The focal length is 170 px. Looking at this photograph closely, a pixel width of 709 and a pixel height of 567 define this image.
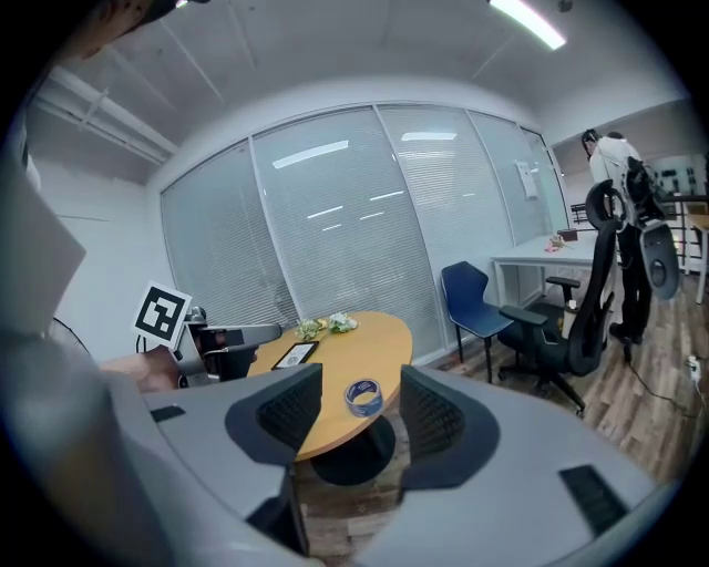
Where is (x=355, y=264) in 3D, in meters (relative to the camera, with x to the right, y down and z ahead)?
(-0.014, -0.141, 1.222)

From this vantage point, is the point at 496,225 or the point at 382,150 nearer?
the point at 382,150

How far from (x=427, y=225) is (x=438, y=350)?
1.109 m

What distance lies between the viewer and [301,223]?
1152 mm

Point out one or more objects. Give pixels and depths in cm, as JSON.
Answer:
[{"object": "blinds", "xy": [332, 232], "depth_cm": 118.1}]

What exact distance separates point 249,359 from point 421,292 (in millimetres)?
1283

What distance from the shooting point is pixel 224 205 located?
106.9 centimetres

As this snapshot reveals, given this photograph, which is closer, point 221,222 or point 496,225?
point 221,222

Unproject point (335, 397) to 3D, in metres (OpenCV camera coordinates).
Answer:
(-0.063, 0.326, 0.422)

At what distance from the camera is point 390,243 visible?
122.8 cm

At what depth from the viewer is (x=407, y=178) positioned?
1178 mm

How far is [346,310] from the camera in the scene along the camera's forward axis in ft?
4.124

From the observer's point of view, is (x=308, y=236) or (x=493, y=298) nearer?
(x=308, y=236)

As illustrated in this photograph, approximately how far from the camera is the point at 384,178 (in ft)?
3.823

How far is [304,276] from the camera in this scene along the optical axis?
3.932 ft

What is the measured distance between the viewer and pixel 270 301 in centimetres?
120.0

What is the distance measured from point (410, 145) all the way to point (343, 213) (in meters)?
0.856

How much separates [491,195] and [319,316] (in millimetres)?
1950
